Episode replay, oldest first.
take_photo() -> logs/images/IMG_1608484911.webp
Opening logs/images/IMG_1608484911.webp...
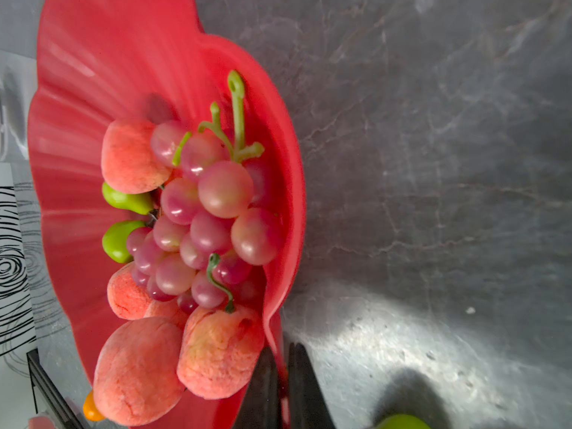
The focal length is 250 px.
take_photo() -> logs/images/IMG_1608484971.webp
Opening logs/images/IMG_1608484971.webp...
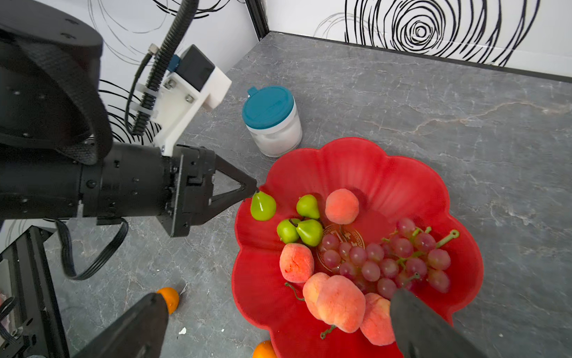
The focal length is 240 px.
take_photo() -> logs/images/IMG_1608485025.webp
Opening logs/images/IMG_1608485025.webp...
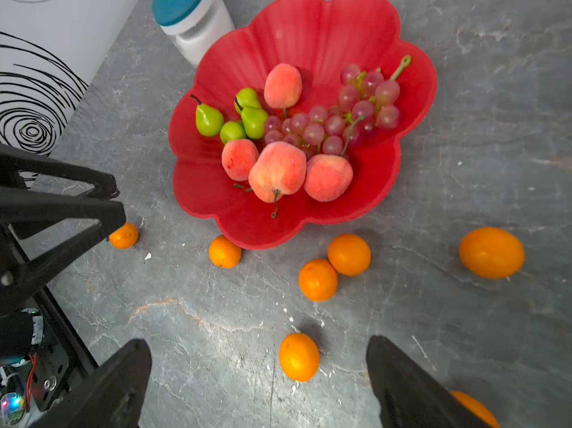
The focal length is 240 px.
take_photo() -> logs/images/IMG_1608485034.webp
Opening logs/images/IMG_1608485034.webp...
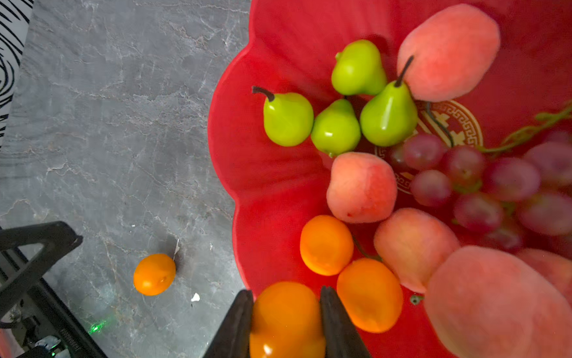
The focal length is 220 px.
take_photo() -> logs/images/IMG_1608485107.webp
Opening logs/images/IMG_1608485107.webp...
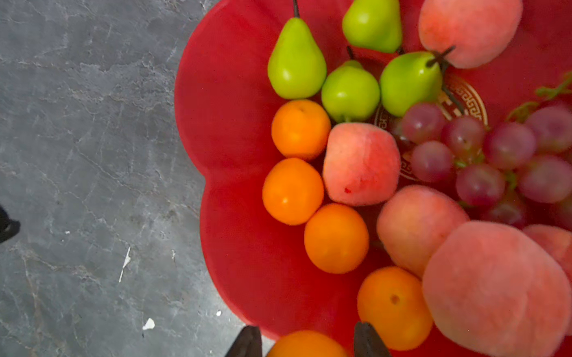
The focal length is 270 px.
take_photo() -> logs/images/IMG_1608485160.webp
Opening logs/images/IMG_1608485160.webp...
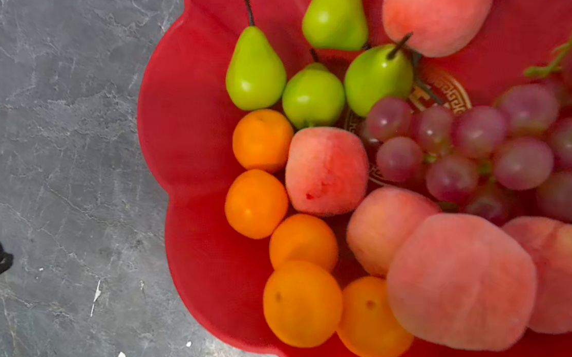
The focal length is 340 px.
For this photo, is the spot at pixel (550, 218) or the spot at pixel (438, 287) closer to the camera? spot at pixel (438, 287)
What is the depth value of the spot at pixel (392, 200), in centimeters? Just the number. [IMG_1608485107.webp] 12.8
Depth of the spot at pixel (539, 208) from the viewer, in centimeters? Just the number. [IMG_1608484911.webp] 8.2
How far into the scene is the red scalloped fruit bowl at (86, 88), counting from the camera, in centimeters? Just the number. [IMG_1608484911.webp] 15.7
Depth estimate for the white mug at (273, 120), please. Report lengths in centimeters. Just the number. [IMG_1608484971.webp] 34.2
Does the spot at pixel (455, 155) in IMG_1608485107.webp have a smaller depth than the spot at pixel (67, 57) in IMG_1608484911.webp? yes
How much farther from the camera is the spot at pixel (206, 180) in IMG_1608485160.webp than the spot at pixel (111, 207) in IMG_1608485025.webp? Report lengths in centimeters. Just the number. 3.9
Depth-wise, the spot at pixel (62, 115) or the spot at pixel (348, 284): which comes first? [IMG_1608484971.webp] spot at pixel (62, 115)
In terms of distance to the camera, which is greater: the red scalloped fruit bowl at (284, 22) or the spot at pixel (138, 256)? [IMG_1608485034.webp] spot at pixel (138, 256)
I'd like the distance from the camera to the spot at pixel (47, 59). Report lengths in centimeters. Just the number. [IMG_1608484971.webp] 10.5
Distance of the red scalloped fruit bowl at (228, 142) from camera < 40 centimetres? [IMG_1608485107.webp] yes
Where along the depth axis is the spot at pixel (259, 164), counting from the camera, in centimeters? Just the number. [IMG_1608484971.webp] 41.1
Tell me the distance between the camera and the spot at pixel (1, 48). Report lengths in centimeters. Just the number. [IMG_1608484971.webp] 9.6
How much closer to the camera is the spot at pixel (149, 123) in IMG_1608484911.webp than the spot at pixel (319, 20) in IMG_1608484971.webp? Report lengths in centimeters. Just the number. 42.8
